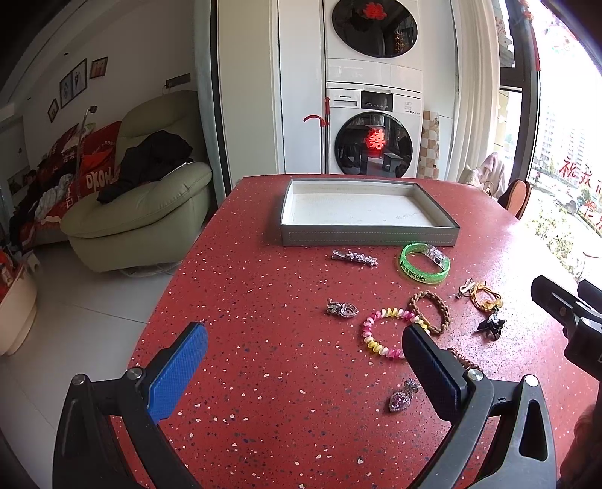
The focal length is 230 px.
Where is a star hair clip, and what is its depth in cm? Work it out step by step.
Position in the image: (354, 258)
Endpoints: (332, 253), (377, 262)
Span in pixels = √((377 - 332)² + (262 - 253)²) = 46 px
True span ≈ 6.2 cm
Depth = focal length · true span / span in pixels = 230 · 6.2 / 46 = 31.0 cm
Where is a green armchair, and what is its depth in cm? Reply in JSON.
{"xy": [143, 214], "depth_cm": 84.1}
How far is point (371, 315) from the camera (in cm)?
22.9
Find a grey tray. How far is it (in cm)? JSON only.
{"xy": [369, 237], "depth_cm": 32.4}
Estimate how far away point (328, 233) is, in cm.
32.3
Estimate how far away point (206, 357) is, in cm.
20.0
